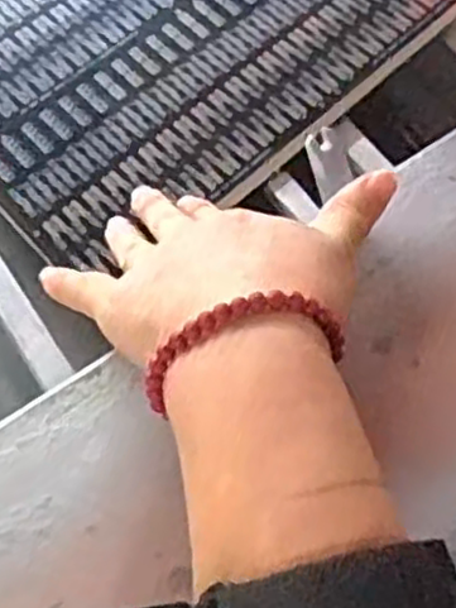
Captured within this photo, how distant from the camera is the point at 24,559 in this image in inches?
12.56

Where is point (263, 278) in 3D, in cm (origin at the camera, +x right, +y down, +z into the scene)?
(1.1, -0.9, 29.7)

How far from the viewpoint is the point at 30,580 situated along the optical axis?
1.039 ft

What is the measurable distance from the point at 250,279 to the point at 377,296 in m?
0.090

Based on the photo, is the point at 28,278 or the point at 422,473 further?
the point at 28,278

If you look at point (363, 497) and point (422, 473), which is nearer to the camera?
point (363, 497)

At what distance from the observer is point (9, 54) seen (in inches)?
18.28

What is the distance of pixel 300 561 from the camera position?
0.240m

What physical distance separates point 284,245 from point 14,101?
20.9 centimetres

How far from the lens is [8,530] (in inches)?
12.65

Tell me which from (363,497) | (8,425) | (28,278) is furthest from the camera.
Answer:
(28,278)

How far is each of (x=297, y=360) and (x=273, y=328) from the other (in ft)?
0.042

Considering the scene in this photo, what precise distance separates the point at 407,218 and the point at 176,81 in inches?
6.14

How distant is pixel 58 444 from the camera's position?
334mm

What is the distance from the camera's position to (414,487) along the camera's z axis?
1.119ft

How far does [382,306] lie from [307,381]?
10.5cm

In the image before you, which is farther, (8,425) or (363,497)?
(8,425)

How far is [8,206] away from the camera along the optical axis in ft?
1.415

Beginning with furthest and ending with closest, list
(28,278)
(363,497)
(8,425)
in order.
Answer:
1. (28,278)
2. (8,425)
3. (363,497)

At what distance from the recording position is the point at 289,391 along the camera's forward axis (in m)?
0.269

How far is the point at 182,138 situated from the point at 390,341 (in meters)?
0.161

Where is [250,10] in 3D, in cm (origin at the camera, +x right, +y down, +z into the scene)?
(1.4, -17.0, 49.0)

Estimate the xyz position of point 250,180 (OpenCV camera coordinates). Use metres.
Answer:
(0.012, -0.064, 0.449)
